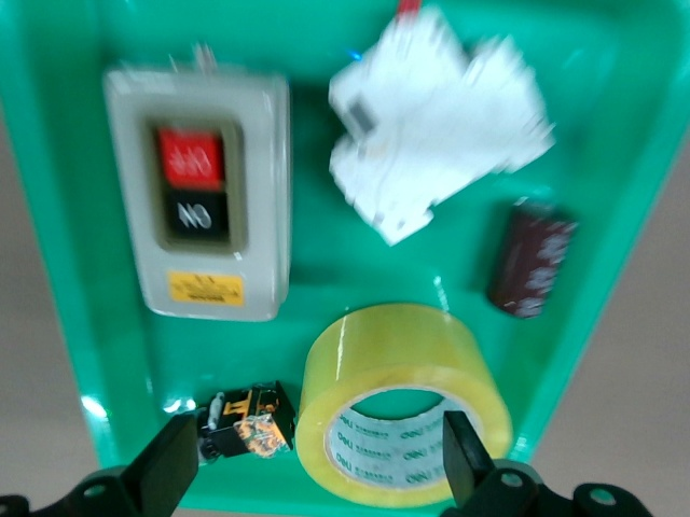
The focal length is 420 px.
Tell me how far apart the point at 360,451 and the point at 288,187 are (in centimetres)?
16.6

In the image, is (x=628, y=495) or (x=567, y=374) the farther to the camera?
(x=567, y=374)

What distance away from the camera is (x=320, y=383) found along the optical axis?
0.686 ft

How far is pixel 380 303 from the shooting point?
0.23 metres

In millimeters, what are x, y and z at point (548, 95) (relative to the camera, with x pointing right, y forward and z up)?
(86, 178, 72)

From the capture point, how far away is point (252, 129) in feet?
0.47

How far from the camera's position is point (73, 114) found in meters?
0.17

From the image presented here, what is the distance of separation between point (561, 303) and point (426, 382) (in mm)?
79

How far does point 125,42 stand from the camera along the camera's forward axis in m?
0.17

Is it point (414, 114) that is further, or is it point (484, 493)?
point (414, 114)

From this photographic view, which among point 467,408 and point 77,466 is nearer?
point 467,408

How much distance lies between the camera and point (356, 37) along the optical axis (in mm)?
168

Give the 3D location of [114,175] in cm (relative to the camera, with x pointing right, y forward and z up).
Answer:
(-10.9, 19.3, 4.1)

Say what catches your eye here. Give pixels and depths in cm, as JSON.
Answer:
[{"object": "green tray", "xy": [323, 279], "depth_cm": 22.6}, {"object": "grey switch box", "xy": [199, 193], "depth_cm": 15.2}, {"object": "dark capacitor", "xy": [530, 259], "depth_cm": 18.9}, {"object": "tape", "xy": [405, 415], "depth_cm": 27.5}, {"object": "white breaker", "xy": [431, 136], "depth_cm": 15.7}]

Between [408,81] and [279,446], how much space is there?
0.698 ft

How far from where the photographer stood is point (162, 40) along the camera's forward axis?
0.17 meters

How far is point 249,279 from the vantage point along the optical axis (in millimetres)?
169

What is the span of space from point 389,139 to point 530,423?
184 millimetres
